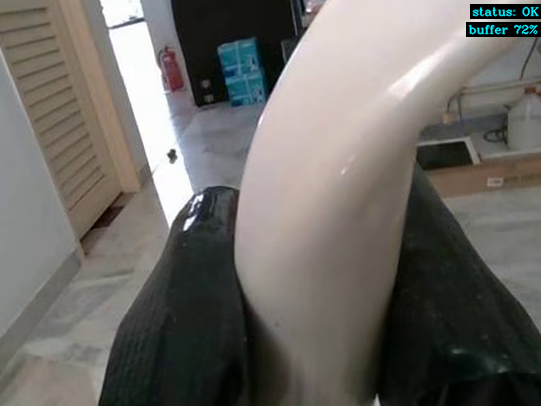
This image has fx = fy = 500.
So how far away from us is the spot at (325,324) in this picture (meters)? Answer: 0.062
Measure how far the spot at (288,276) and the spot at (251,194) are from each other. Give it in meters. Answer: 0.011
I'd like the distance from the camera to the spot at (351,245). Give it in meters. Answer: 0.057
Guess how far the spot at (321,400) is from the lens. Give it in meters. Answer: 0.069
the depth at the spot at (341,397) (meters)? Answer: 0.070
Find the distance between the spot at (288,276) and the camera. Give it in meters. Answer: 0.059
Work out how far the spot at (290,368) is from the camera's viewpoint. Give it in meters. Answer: 0.066
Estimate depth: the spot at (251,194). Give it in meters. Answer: 0.062
